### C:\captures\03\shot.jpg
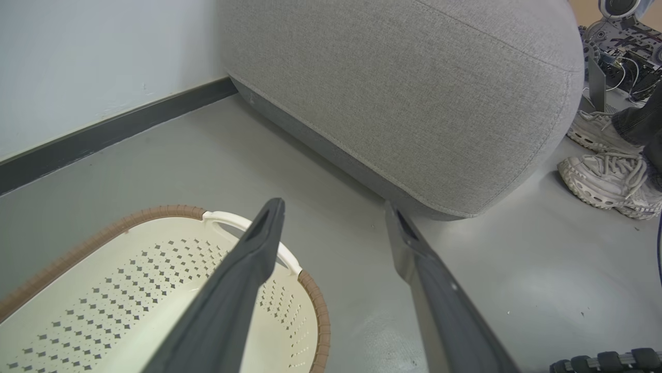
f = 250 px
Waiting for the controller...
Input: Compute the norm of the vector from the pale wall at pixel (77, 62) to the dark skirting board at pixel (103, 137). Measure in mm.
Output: Approx. 132 mm
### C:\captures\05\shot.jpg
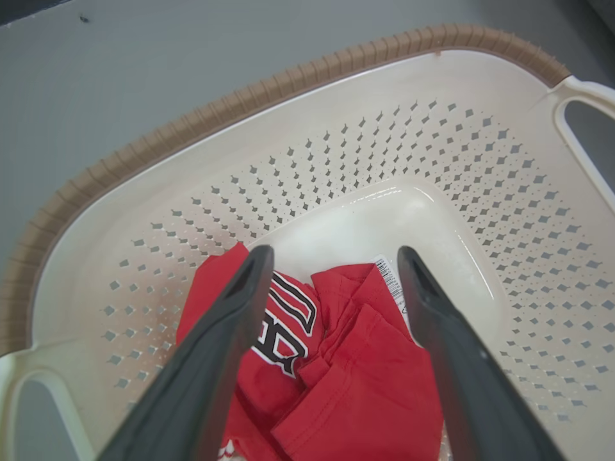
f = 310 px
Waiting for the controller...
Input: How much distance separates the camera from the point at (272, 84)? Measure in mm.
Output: Approx. 176 mm
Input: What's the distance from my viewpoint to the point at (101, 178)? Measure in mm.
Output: Approx. 165 mm
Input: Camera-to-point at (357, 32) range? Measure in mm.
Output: Approx. 350 mm
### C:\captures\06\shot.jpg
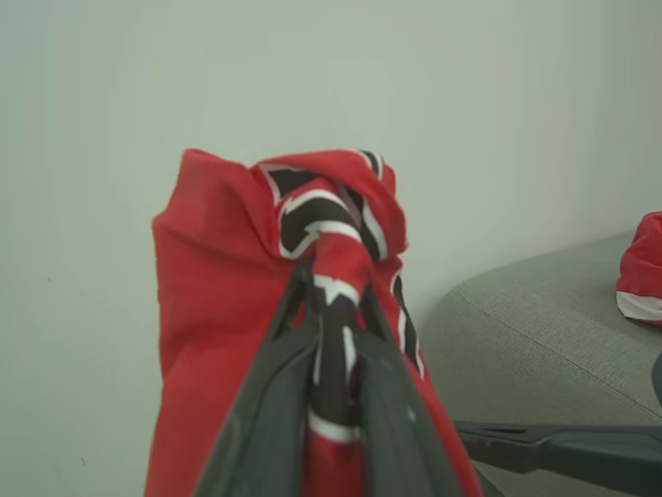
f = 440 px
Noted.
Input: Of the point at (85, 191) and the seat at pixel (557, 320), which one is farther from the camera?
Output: The seat at pixel (557, 320)
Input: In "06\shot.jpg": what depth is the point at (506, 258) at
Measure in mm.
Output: Approx. 819 mm
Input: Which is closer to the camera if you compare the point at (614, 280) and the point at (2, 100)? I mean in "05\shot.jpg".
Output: The point at (614, 280)
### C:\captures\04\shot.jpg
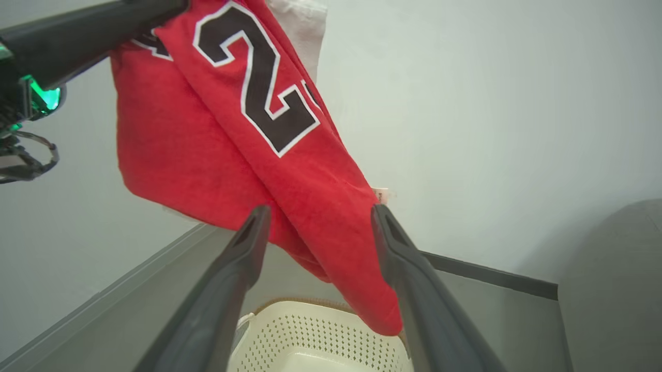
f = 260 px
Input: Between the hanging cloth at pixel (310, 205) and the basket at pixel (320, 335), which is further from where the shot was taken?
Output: The basket
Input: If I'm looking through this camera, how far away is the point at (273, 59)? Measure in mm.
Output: Approx. 157 mm
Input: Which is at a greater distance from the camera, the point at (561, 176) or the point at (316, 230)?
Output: The point at (561, 176)
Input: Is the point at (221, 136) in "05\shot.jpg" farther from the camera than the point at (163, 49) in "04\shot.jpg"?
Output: Yep
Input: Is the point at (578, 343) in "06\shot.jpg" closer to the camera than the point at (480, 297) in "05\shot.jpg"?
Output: Nope
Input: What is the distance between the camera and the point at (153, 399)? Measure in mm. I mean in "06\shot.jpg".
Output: Approx. 596 mm
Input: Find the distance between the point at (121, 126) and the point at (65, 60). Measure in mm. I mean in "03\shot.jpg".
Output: Approx. 135 mm
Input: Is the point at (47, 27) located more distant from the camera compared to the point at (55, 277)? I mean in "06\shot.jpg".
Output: Nope
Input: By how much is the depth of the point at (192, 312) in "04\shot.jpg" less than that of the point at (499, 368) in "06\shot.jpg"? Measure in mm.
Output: 507 mm
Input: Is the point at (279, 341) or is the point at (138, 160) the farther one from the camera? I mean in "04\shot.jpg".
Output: The point at (279, 341)
